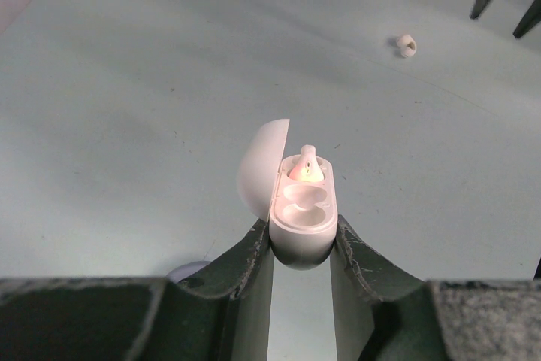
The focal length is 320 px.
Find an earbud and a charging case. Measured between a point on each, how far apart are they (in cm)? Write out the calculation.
Earbud: at (305, 172), depth ~ 13.4 cm
Charging case: at (294, 203), depth ~ 12.1 cm
Offset in the image plane ~ 1.2 cm
Depth offset = 13.4 - 12.1 = 1.3 cm
Distance = sqrt(offset in the image plane**2 + depth offset**2) = sqrt(1.2**2 + 1.3**2) = 1.8 cm
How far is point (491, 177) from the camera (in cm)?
35.6
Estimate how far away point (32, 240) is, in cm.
34.9
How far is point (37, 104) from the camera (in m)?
0.392
